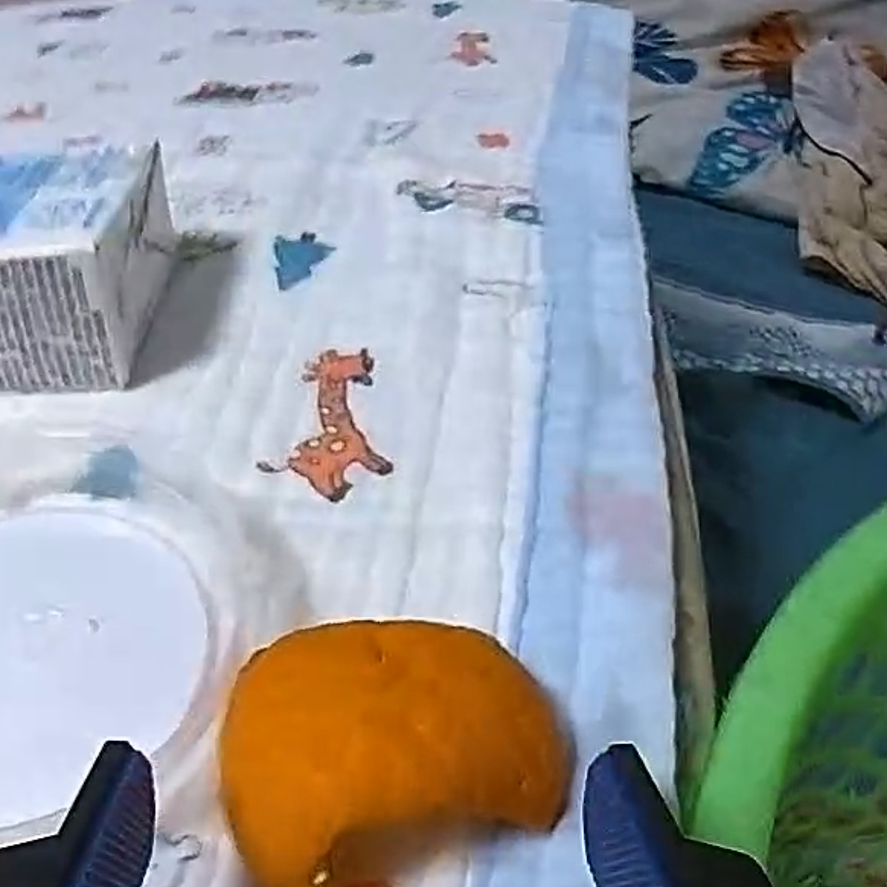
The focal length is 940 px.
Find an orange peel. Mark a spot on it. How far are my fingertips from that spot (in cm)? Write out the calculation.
Where the fingertips would meet: at (374, 784), depth ≈ 12.9 cm
Orange peel: at (384, 755), depth ≈ 12.6 cm
Forward = object depth - fingertip depth = 12.6 - 12.9 = -0.3 cm
Right of the fingertips ≈ 0.1 cm
Down from the fingertips ≈ -0.5 cm
Straight-line distance = √(forward² + right² + down²) = √((-0.3)² + 0.1² + (-0.5)²) = 0.6 cm
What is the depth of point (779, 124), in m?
0.896
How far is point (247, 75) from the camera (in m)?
0.388
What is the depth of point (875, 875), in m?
0.291
